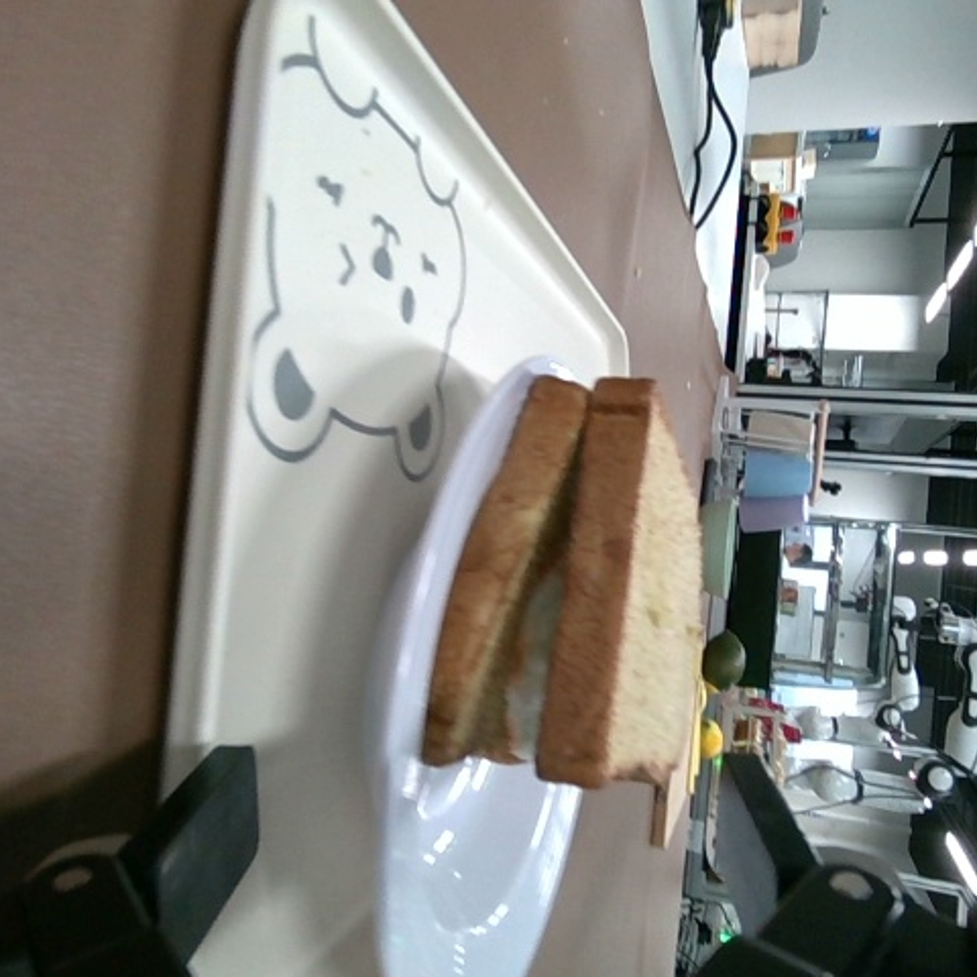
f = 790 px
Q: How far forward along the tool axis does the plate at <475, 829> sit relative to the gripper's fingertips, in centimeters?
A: 12.9 centimeters.
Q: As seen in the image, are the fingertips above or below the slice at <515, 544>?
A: Below.
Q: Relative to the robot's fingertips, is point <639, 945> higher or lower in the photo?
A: Lower.
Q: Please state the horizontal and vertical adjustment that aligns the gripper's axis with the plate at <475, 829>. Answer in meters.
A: Left: 0.015 meters, down: 0.076 meters.
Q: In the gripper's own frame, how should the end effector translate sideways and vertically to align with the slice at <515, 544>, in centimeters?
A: Right: 0.3 centimeters, up: 4.3 centimeters.
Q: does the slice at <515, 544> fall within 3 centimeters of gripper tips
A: No.
